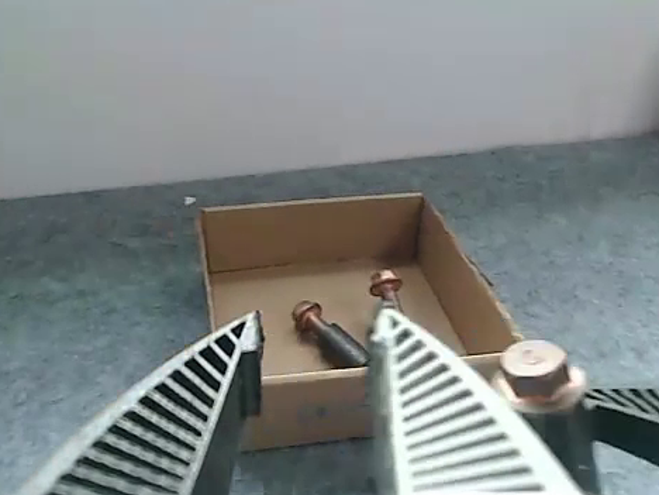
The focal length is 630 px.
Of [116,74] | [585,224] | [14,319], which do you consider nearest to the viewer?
[14,319]

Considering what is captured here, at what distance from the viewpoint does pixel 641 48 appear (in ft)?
1.95

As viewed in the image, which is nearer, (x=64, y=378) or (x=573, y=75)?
(x=64, y=378)

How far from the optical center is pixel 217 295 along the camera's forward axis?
1.338 ft

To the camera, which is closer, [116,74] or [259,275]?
[259,275]

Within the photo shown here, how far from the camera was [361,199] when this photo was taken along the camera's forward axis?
1.383ft

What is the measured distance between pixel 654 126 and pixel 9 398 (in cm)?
62.4

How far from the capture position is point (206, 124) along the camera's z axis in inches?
19.71

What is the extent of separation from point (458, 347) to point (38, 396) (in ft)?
0.79

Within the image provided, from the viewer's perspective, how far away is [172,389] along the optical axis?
0.10 metres

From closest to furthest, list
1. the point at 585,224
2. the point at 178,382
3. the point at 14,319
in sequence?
the point at 178,382, the point at 14,319, the point at 585,224

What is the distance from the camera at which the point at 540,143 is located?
0.62 meters

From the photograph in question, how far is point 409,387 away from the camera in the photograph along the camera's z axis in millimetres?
108

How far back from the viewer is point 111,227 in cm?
46.1

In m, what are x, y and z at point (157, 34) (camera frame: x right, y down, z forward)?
(-0.124, -0.153, 0.449)

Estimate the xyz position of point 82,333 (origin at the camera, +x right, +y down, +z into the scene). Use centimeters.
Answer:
(-14.8, 5.2, 37.6)

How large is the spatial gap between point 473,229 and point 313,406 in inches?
9.45

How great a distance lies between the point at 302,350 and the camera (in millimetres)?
376

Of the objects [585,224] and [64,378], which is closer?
[64,378]

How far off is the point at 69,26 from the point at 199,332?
230 mm

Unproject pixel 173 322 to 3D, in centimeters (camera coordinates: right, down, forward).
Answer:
(-9.6, 4.6, 38.9)

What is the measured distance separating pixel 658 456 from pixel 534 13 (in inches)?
18.02

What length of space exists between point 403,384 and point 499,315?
0.25m
